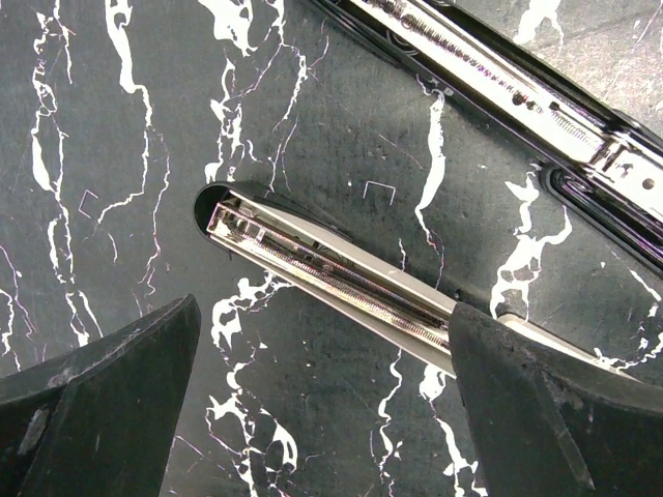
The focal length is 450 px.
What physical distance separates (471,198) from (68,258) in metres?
0.209

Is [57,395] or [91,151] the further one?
[91,151]

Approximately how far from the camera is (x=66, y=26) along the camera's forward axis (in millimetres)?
208

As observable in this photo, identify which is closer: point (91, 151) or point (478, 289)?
point (478, 289)

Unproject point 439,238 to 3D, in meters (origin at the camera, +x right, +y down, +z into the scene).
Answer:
(0.047, -0.004, 0.194)

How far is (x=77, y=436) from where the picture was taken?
7.8 centimetres

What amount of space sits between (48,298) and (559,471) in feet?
0.866

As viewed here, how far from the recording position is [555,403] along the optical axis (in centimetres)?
7.8

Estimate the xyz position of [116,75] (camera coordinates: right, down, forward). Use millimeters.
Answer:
(-101, -81, 208)

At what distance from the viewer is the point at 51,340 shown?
0.841ft

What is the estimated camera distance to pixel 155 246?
0.741 feet

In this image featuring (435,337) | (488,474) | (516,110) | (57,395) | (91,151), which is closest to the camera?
(57,395)

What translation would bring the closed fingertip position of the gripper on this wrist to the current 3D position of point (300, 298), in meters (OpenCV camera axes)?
(-0.011, 0.005, 0.066)

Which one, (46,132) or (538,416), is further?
(46,132)

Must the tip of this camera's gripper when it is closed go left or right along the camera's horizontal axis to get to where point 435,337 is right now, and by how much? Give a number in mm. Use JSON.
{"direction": "right", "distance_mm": 46}

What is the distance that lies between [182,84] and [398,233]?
118 mm

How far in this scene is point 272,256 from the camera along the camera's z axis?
0.609ft

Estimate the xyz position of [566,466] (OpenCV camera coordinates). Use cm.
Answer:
(3.9, 3.7, 7.4)

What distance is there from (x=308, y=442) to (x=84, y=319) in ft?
0.463

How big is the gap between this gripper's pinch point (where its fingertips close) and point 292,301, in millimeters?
70

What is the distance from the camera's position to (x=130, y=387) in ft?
0.323

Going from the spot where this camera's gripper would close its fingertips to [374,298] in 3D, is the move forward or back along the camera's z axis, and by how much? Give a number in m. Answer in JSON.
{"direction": "forward", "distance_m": 0.035}

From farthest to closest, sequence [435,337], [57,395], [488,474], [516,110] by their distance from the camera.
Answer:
[435,337] → [516,110] → [488,474] → [57,395]

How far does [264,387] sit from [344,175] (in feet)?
0.385

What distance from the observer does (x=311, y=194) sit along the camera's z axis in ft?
0.661

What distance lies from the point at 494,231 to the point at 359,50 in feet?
0.306

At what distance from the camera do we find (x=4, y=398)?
0.217 ft
